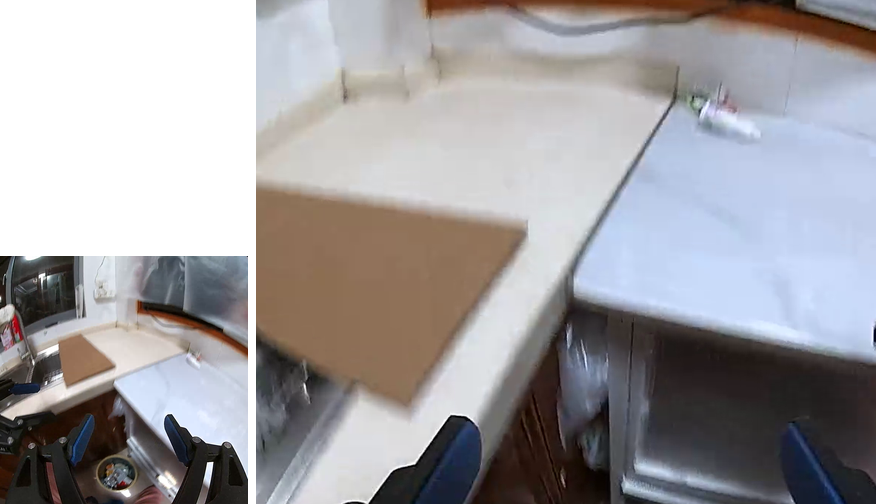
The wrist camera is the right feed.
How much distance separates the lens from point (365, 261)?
1.076 feet

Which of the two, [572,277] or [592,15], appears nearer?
[572,277]

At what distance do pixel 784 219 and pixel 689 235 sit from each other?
91 mm

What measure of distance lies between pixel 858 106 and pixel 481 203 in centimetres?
47.3

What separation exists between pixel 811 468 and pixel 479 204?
34.9cm

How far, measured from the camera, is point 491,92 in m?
0.631

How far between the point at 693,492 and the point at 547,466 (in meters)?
0.189

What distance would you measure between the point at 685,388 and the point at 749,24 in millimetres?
436

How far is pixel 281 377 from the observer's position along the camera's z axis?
0.846 feet

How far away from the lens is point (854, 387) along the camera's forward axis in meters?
0.302

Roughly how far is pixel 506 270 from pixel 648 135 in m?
0.251

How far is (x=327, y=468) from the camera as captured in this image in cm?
20.4

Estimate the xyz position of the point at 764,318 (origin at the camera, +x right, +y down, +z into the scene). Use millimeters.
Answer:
(127, 42, 272)

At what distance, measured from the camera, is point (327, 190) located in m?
0.449

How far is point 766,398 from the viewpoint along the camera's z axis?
1.146 ft

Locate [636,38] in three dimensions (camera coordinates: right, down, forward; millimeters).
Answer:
(84, -286, 560)

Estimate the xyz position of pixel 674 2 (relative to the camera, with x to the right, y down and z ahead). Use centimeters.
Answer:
(12.5, -32.0, 50.8)

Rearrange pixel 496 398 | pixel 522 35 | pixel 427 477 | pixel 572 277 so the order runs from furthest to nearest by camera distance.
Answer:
1. pixel 522 35
2. pixel 572 277
3. pixel 496 398
4. pixel 427 477

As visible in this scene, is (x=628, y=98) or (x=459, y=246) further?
(x=628, y=98)

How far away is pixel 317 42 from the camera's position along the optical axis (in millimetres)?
623

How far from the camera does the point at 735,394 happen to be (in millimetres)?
362

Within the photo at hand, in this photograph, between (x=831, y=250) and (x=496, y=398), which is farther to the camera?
(x=831, y=250)

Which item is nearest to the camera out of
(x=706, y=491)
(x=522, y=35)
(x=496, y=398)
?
(x=496, y=398)
